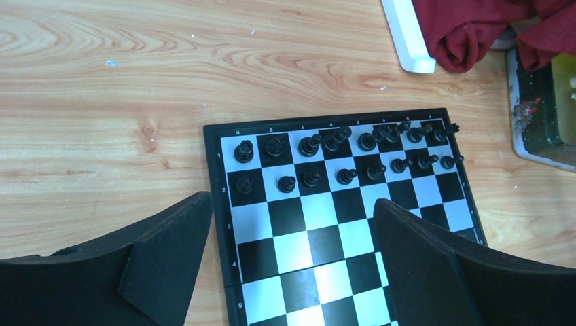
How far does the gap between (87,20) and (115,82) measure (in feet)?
0.226

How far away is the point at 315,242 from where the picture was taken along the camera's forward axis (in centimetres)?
26.6

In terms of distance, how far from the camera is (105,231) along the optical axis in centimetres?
23.8

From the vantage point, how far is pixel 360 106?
335 mm

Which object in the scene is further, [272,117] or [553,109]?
[553,109]

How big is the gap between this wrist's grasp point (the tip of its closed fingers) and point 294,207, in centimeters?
12.1

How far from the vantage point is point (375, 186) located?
11.65 inches

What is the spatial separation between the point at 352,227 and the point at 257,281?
0.328 feet

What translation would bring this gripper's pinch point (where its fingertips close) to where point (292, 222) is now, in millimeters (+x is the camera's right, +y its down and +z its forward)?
(0, 32, 116)

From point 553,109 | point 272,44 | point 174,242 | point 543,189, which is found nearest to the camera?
point 174,242

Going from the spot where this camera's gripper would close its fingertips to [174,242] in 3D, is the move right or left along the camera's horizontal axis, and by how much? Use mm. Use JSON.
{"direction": "left", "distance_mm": 42}

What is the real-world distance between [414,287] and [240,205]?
18.0 cm

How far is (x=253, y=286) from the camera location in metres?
0.244

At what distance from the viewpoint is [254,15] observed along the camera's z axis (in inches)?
12.85

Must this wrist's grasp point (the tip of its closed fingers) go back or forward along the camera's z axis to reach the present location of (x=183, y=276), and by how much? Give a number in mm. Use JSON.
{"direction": "back", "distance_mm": 35}

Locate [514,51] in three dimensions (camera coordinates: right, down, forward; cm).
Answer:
(31.4, -16.2, 41.1)

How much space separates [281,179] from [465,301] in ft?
0.671

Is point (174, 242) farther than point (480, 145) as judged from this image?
No

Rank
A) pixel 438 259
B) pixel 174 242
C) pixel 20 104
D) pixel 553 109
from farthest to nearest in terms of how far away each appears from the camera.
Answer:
pixel 553 109
pixel 20 104
pixel 174 242
pixel 438 259

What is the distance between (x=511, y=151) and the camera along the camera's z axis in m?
0.382

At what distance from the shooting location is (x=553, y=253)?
1.176 feet

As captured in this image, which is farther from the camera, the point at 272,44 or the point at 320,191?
the point at 272,44

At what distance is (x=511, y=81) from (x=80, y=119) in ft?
1.704

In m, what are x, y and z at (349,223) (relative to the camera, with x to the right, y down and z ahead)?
(0.054, 0.055, 0.279)

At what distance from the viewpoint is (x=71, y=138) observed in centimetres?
24.8

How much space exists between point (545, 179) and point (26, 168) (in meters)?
0.573

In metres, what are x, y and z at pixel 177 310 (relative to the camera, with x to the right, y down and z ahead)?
(-0.043, 0.054, 0.109)
